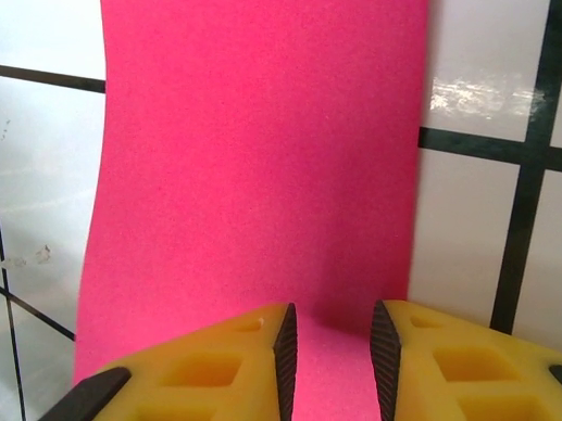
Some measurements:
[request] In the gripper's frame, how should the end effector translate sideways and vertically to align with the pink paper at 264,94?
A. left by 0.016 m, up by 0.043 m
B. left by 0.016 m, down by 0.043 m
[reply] A.
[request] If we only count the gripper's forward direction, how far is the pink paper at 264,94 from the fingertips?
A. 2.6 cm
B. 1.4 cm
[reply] A.
